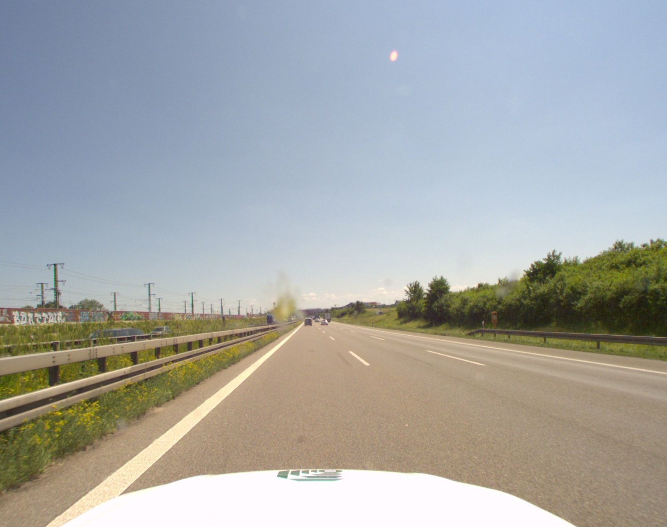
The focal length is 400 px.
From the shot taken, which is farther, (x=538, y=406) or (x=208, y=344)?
(x=208, y=344)

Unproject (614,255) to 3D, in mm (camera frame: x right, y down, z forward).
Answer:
(25820, -493, 39663)

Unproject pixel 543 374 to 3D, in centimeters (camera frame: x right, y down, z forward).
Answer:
(546, 292, 1067)

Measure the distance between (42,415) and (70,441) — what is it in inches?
17.2

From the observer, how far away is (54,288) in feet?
230

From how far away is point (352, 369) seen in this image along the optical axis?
11.8 metres

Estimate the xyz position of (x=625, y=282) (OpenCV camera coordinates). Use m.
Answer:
(20.50, 1.53, 30.03)

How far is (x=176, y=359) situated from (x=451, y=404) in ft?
21.2

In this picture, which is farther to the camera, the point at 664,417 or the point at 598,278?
the point at 598,278

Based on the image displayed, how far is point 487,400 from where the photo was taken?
7231 mm

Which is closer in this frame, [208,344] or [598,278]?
[208,344]

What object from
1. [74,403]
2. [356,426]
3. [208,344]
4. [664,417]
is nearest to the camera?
[74,403]

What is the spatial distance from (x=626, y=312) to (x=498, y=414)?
93.9 ft

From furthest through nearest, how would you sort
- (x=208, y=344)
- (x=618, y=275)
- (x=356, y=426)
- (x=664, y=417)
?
(x=618, y=275) → (x=208, y=344) → (x=664, y=417) → (x=356, y=426)

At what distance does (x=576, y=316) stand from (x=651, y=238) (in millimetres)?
10251

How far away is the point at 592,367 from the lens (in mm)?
12088

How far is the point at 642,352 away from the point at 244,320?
2231cm

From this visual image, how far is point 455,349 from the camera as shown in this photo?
19.5 m

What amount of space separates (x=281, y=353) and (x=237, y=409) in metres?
11.8

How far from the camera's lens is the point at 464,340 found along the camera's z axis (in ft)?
88.2

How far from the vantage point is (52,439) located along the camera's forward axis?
382cm

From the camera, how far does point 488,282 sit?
6121 cm

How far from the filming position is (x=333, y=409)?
6.51 meters
